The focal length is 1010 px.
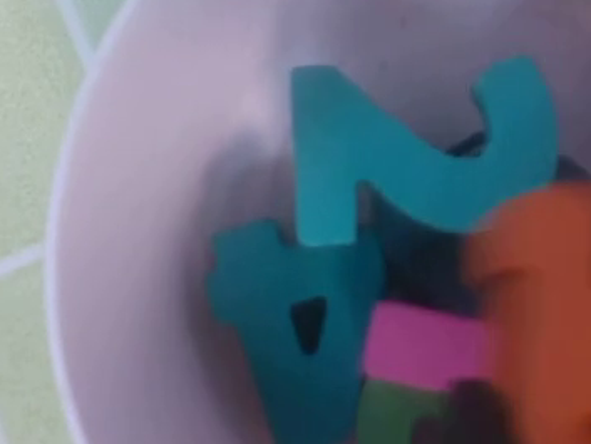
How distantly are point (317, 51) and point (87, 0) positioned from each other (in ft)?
0.160

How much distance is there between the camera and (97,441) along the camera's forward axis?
13.8cm

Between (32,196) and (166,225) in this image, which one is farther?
(32,196)

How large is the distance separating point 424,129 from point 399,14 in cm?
1.9

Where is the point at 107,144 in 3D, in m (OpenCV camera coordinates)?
(-0.027, -0.011, 0.147)

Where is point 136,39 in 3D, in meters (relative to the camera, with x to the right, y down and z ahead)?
(-0.022, -0.025, 0.143)

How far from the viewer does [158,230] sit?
0.159 meters

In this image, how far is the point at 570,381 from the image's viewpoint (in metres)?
0.117

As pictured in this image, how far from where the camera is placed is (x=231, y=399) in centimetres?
16.5

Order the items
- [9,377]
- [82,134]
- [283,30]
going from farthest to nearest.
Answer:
[9,377], [283,30], [82,134]

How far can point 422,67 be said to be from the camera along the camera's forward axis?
0.545ft

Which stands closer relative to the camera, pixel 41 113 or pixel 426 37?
pixel 426 37

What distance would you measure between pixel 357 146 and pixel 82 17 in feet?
0.213

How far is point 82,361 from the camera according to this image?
142 mm

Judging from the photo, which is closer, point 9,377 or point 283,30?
point 283,30

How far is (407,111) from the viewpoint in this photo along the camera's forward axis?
16.6 centimetres

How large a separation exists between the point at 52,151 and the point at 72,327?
0.181 ft

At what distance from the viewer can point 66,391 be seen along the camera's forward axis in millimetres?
137

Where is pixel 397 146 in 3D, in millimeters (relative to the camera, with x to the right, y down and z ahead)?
(15, -11, 153)

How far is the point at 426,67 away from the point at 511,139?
2.3cm

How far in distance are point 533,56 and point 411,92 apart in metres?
0.020

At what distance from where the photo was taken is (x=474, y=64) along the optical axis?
16.6cm

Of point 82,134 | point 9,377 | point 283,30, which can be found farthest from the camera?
point 9,377
